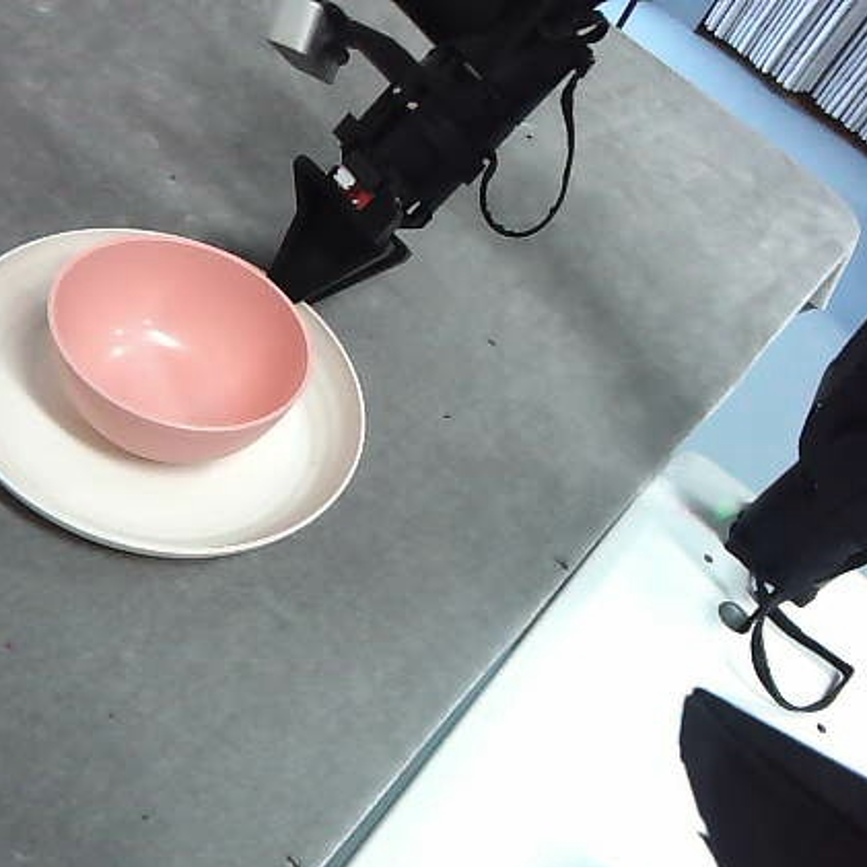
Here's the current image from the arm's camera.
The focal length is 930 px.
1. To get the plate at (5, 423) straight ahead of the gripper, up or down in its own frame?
It's down in the gripper's frame.
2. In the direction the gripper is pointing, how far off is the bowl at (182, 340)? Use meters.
Something like 0.377 meters.
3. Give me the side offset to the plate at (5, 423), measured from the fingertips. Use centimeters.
Best guess: 15.1 centimeters to the left.
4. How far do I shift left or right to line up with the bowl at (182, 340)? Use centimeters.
8.2 centimeters to the left, roughly.
